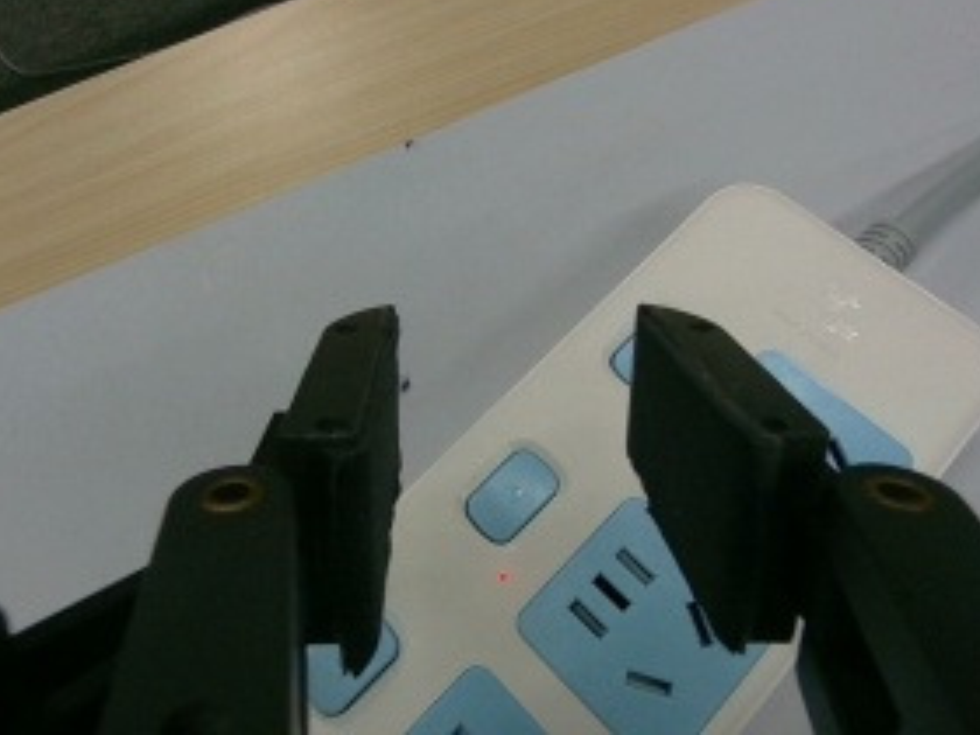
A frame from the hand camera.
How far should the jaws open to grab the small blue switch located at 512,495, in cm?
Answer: 1.2
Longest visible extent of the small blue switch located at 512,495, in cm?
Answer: 1.9
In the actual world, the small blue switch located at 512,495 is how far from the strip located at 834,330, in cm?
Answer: 7.4
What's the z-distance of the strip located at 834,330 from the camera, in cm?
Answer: 15.5
